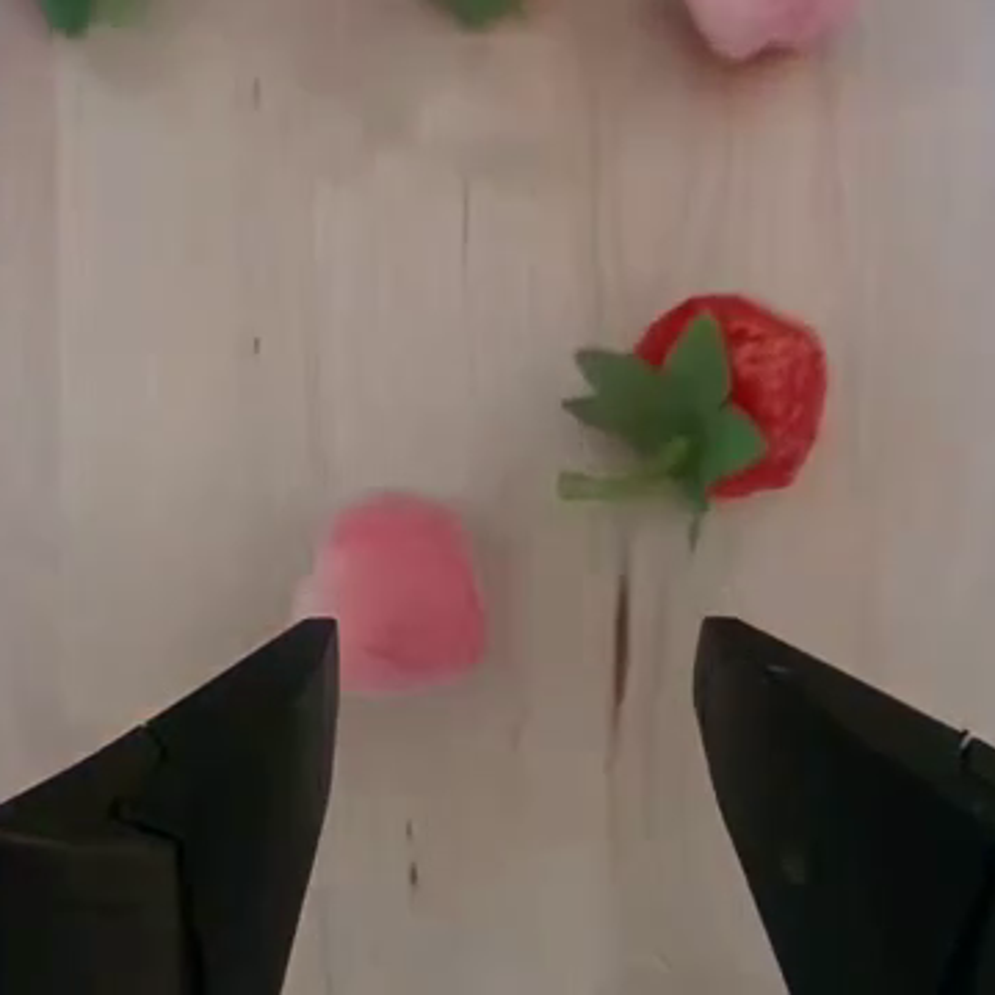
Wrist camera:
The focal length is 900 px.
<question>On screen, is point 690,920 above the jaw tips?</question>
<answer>No.</answer>
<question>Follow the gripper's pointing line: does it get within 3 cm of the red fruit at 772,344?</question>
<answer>No.</answer>
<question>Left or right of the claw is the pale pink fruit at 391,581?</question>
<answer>Left.</answer>
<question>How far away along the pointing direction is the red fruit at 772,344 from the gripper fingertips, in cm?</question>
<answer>3.2 cm.</answer>
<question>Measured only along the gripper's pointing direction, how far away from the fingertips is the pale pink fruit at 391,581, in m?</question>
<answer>0.019 m.</answer>
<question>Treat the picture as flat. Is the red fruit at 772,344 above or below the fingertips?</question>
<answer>Above.</answer>
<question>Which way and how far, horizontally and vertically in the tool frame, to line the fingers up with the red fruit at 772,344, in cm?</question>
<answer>Right 4.1 cm and up 3.4 cm.</answer>
